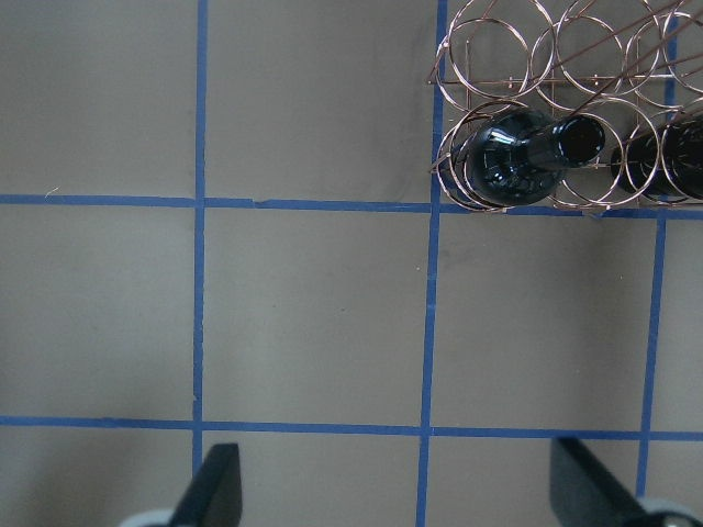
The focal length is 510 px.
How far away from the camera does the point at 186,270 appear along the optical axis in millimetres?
532

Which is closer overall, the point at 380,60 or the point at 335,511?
the point at 380,60

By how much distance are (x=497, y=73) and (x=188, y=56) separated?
31.5 cm

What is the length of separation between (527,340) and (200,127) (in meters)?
0.41

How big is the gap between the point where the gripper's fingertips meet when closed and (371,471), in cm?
42.6

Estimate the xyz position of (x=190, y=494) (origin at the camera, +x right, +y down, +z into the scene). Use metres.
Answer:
(-0.038, 0.053, 0.115)

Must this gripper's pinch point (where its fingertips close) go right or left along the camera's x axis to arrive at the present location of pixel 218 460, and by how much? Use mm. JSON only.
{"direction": "left", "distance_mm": 47}

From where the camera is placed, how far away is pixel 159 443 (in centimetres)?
54.7

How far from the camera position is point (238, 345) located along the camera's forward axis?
539 millimetres

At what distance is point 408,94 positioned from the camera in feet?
1.70

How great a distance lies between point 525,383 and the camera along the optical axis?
54.3 cm

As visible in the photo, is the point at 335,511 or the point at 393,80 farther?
the point at 335,511

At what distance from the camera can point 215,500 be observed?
0.12 meters

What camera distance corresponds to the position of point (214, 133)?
52.1 centimetres

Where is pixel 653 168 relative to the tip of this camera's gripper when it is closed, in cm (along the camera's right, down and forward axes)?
(23.6, -13.7, 26.4)

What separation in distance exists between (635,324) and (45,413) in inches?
25.15

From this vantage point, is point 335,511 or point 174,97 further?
point 335,511

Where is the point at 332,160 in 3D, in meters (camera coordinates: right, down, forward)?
(-0.027, -0.103, 0.524)

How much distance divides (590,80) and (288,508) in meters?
0.55

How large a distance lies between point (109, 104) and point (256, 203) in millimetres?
180

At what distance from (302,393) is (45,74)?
0.42m

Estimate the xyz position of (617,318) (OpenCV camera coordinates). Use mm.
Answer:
(275, 62, 538)

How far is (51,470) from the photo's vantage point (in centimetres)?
54.9

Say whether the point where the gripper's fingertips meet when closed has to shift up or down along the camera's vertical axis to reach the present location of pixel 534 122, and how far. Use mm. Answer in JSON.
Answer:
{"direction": "up", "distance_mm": 155}

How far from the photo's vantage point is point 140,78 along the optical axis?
0.52 metres
